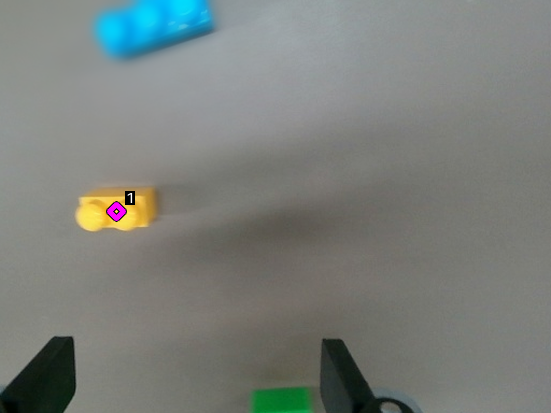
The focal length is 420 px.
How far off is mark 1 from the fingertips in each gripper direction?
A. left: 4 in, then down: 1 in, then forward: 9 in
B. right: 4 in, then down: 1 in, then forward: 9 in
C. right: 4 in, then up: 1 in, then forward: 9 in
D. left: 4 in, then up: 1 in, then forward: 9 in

D. left: 4 in, then up: 1 in, then forward: 9 in

